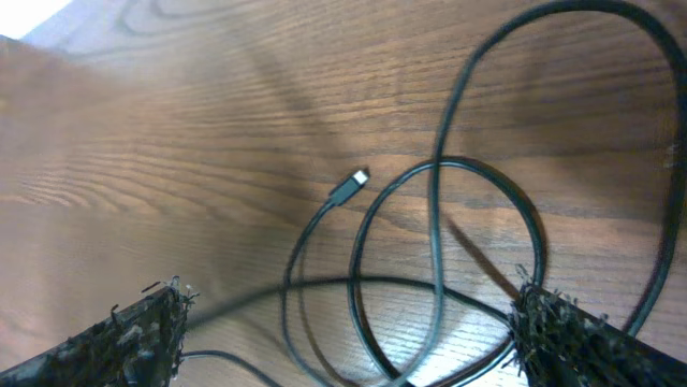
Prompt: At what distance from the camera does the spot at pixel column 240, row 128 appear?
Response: 30.3 centimetres

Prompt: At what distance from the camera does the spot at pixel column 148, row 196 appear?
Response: 37.3 centimetres

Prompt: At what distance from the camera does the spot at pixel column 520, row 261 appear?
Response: 17.4 centimetres

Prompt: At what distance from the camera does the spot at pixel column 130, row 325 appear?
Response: 7.5 centimetres

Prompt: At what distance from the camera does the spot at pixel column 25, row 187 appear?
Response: 59.5 centimetres

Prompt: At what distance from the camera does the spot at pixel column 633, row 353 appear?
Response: 6.1 centimetres

